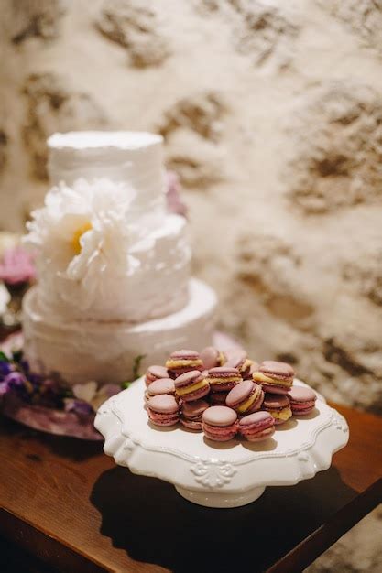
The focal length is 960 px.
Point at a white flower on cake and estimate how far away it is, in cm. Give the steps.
Pixel: (85, 235)
Endpoints: (81, 305), (90, 181)
Size in pixels = √((90 - 81)² + (305 - 181)²) = 124 px
Real size ≈ 16.8 cm
Depth = focal length · real size / size in pixels = 960 · 16.8 / 124 = 130.1 cm
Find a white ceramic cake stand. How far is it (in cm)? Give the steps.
Pixel: (215, 459)
Endpoints: (105, 444), (331, 459)
Size in pixels = √((331 - 105)² + (459 - 444)²) = 226 px
Real size ≈ 26.1 cm
Depth = focal length · real size / size in pixels = 960 · 26.1 / 226 = 110.9 cm
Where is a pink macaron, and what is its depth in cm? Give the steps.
Pixel: (274, 376)
Endpoints: (254, 372), (292, 381)
Size in pixels = √((292 - 254)² + (381 - 372)²) = 39 px
Real size ≈ 4.8 cm
Depth = focal length · real size / size in pixels = 960 · 4.8 / 39 = 118.2 cm
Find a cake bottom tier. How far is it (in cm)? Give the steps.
Pixel: (113, 340)
Endpoints: (25, 352), (213, 325)
Size in pixels = √((213 - 25)² + (352 - 325)²) = 190 px
Real size ≈ 27.3 cm
Depth = focal length · real size / size in pixels = 960 · 27.3 / 190 = 137.9 cm
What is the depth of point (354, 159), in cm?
141.4
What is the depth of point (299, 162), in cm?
147.1
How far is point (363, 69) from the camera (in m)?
1.381
